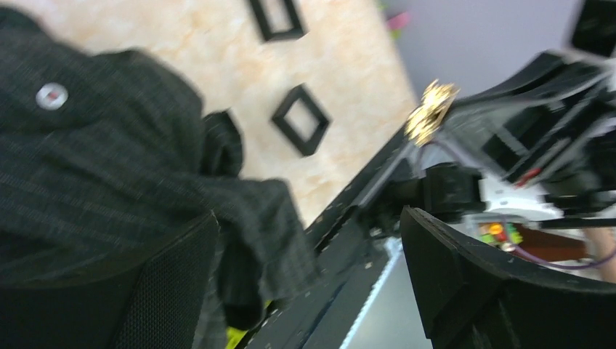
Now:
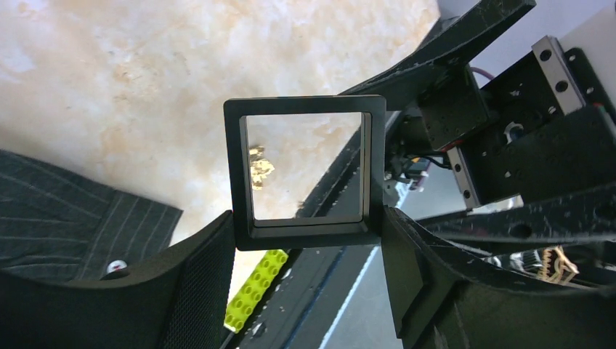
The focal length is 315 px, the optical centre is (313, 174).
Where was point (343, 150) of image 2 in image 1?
[333, 203]
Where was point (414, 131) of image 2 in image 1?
[402, 193]
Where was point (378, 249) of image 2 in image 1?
[370, 306]
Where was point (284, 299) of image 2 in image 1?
[270, 337]
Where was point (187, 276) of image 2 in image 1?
on the gripper
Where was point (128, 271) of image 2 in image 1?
on the gripper
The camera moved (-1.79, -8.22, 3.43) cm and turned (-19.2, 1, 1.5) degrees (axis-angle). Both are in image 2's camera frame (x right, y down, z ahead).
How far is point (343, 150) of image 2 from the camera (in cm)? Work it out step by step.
Same point in image 1: (333, 203)
Lens distortion: small
Corrected for the turn = (333, 203) rotated by (19.2, -1, -1.5) degrees = (327, 95)
Shift in y = 95 - 150 = -55 px
Pixels from centre = 95 - 174 = -79 px
Depth = (focal length * move down - pixels from centre * move ahead) / shift = (315 * (-8.22) - (-79) * 3.43) / (-55) = (-2589.3 - (-270.97)) / (-55) = -2318.33 / (-55) = 42.2 cm
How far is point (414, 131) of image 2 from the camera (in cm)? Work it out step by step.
Same point in image 1: (402, 193)
Lens distortion: small
Corrected for the turn = (402, 193) rotated by (19.2, -1, -1.5) degrees = (398, 83)
Shift in y = 83 - 131 = -48 px
Pixels from centre = 83 - 174 = -91 px
Depth = (focal length * move down - pixels from centre * move ahead) / shift = (315 * (-8.22) - (-91) * 3.43) / (-48) = (-2589.3 - (-312.13)) / (-48) = -2277.17 / (-48) = 47.4 cm
